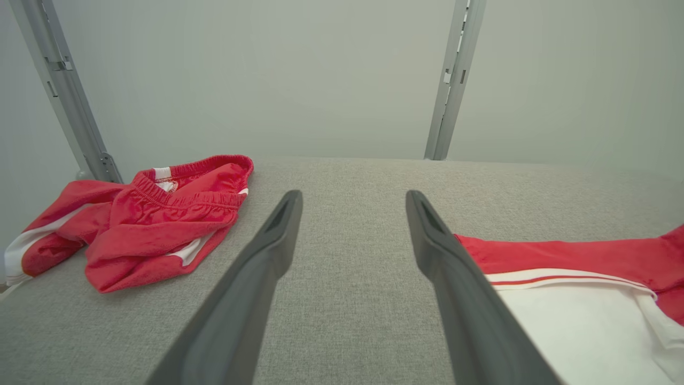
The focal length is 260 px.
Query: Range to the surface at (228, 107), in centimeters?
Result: 71.3 centimeters.
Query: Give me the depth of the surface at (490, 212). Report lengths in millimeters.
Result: Roughly 338 millimeters from the viewpoint.
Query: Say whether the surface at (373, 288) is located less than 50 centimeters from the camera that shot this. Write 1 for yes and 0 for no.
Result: 1
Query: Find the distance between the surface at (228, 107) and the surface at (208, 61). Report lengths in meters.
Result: Somewhere around 0.122 meters.
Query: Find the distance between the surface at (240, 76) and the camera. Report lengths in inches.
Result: About 26.6 inches from the camera.
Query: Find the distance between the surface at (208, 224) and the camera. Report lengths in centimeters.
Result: That's 25.6 centimeters.
